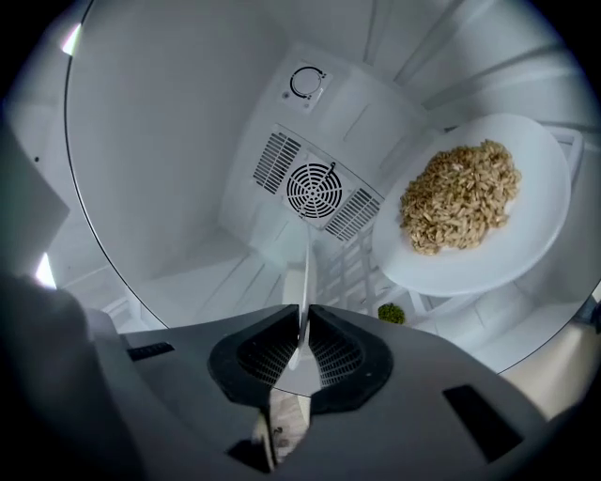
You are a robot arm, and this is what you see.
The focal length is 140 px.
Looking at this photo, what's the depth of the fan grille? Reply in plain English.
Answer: Looks like 19.4 centimeters.
